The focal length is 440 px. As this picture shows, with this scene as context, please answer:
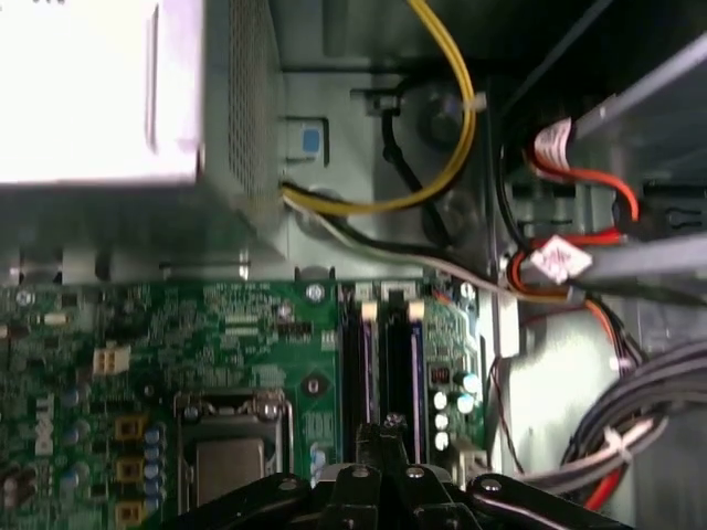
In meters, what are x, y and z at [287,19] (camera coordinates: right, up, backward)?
(-0.027, 0.105, -0.182)

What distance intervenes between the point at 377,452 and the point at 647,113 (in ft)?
0.45

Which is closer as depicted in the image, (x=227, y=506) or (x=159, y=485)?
(x=227, y=506)

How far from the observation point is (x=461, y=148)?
16.1cm

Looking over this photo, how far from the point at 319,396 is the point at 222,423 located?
45 mm

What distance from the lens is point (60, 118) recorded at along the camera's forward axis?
0.07m

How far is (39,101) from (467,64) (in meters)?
0.20

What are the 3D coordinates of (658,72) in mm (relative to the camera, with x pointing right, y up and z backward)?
(85, 55, -120)

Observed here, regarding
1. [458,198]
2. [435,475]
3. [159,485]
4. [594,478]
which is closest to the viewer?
[435,475]

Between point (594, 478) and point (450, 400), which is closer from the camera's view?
point (594, 478)

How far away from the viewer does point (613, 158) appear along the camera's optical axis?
0.18 meters

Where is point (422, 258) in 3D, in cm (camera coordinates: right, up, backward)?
(3.3, 0.6, -20.8)

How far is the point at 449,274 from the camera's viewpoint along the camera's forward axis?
21.0 centimetres

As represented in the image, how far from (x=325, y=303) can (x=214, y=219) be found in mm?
113

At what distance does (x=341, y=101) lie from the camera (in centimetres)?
22.7

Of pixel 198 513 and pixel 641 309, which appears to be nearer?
pixel 198 513

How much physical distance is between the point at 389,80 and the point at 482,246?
10.0 cm

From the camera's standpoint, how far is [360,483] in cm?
10.4

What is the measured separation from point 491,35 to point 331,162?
9.3 centimetres

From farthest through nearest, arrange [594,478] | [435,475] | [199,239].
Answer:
[594,478]
[199,239]
[435,475]

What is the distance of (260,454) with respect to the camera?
0.20m

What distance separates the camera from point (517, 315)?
22.4 cm

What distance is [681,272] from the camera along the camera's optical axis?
0.350ft
